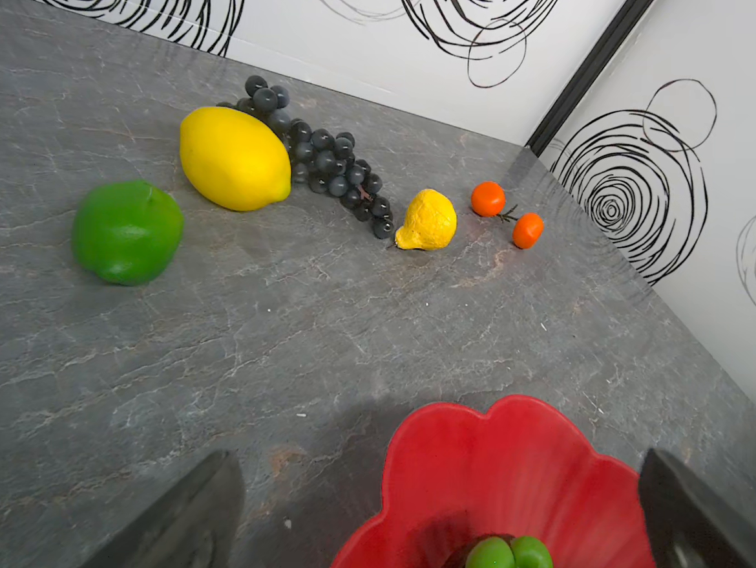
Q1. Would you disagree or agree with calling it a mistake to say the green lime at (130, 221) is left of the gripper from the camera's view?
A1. disagree

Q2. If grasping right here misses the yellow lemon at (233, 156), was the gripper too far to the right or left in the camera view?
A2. right

